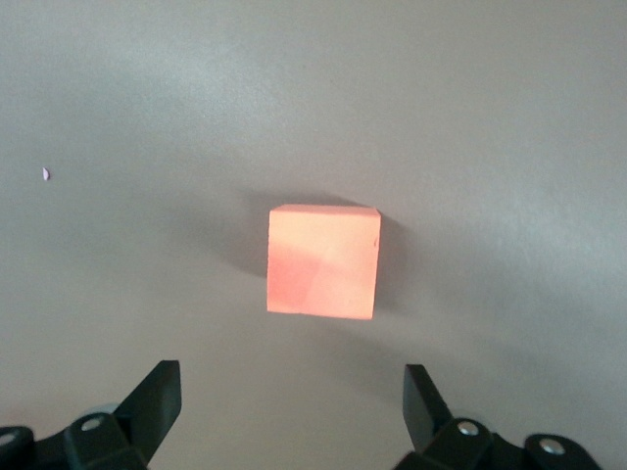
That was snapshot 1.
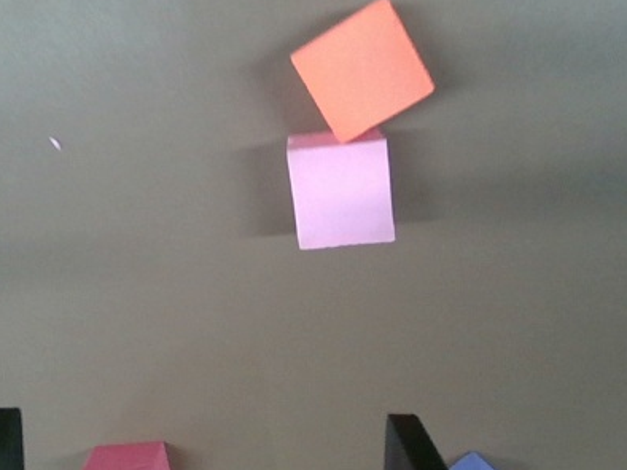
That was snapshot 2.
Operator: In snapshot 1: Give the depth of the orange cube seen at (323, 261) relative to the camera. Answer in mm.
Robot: Its depth is about 214 mm.
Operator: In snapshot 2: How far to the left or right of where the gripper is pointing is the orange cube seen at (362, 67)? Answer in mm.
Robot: About 78 mm right, I think.
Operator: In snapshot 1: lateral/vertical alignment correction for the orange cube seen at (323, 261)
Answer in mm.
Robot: Correction is 14 mm right and 45 mm up.
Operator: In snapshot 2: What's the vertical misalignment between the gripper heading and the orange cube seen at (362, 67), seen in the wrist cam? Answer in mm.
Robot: A correction of 127 mm up.
